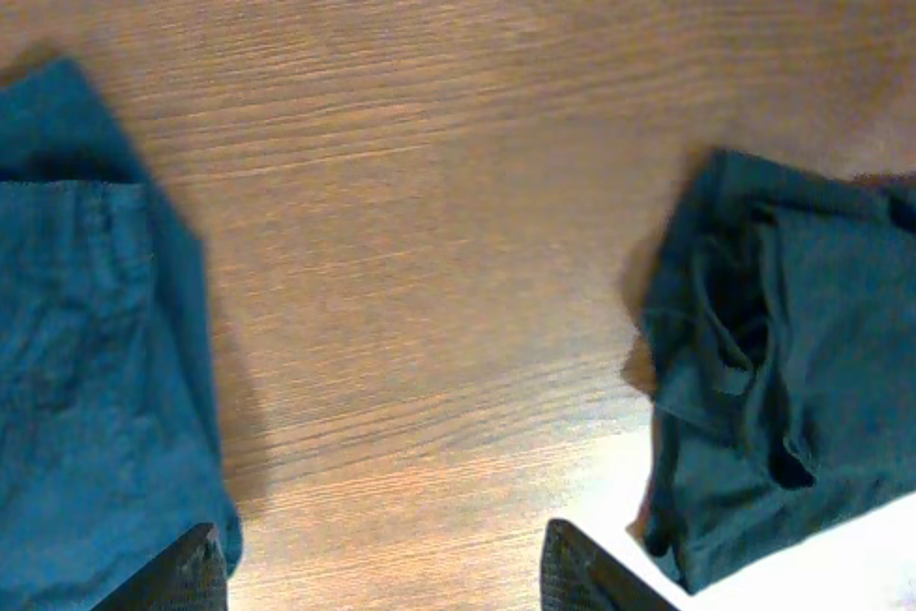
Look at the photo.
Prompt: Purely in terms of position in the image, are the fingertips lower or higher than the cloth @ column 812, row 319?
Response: Lower.

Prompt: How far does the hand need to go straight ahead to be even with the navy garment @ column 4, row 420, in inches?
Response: 6.9 in.

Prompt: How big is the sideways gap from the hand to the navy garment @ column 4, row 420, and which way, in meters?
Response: Left 0.186 m.

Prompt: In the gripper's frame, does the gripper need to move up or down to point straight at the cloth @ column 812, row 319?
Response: Down.

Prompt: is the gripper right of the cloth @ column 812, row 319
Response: No.

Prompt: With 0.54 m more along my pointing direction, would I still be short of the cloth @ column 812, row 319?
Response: No.

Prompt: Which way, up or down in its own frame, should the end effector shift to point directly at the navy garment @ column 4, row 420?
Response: Down.

